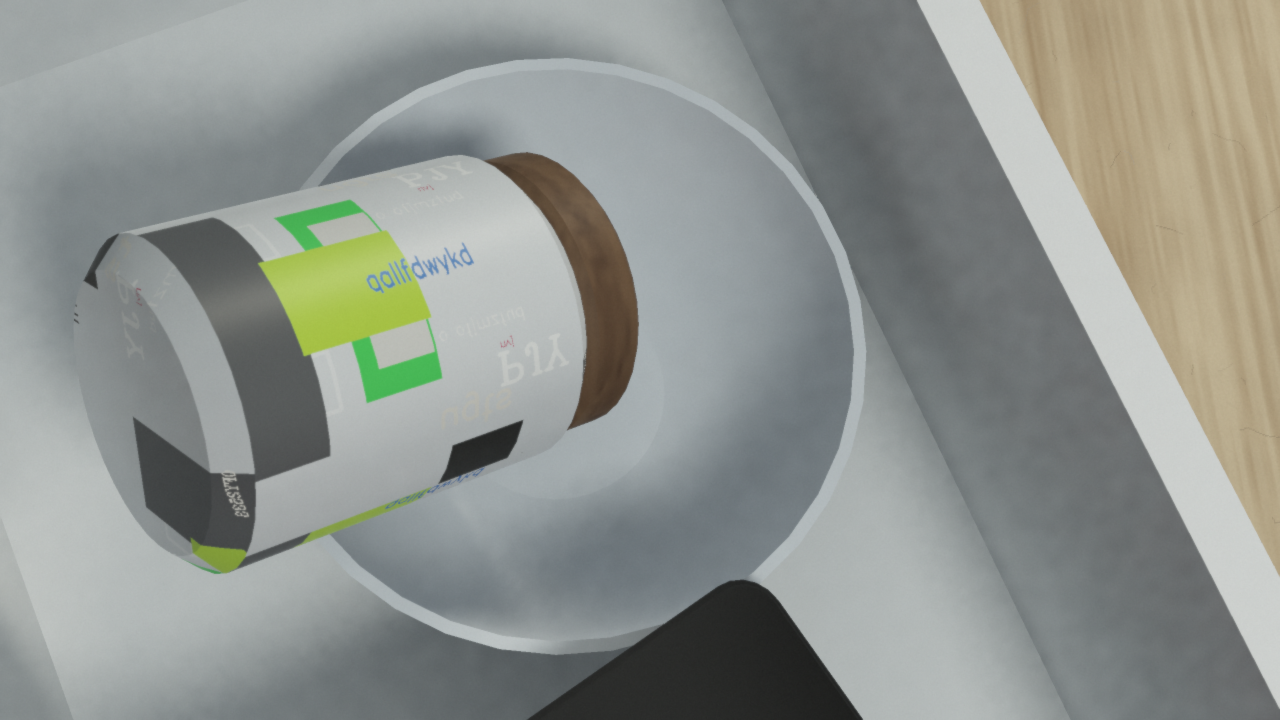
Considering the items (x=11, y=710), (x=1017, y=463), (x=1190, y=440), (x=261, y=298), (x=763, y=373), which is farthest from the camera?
(x=763, y=373)

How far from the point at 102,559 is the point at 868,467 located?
7.97 inches

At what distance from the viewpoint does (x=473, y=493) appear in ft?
1.406

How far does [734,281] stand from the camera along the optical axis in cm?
43.4

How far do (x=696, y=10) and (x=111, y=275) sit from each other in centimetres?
21.3

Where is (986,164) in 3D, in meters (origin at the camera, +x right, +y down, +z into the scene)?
(0.074, -0.042, 0.349)

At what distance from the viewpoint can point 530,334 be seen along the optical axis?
0.343 m

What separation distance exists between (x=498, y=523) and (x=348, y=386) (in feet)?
0.386

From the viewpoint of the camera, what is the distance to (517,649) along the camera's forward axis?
0.372 m

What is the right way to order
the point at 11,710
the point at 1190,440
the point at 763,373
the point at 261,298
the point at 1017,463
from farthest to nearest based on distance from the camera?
the point at 763,373 → the point at 1017,463 → the point at 11,710 → the point at 1190,440 → the point at 261,298

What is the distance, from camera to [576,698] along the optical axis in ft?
1.148

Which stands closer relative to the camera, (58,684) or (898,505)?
(58,684)

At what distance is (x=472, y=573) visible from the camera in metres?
0.408

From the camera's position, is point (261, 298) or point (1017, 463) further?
point (1017, 463)

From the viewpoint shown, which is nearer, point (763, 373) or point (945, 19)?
point (945, 19)

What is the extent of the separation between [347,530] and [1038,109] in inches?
9.26

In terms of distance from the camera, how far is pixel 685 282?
442mm

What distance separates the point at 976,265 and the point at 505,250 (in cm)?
11.0

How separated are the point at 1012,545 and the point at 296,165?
0.218 meters

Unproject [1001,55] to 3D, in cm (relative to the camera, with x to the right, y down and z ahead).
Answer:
(7.7, -6.5, 34.9)

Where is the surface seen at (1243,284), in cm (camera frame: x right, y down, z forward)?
(17.3, -2.2, 47.0)

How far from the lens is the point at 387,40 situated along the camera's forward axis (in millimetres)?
464

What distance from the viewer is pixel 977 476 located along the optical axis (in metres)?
0.428
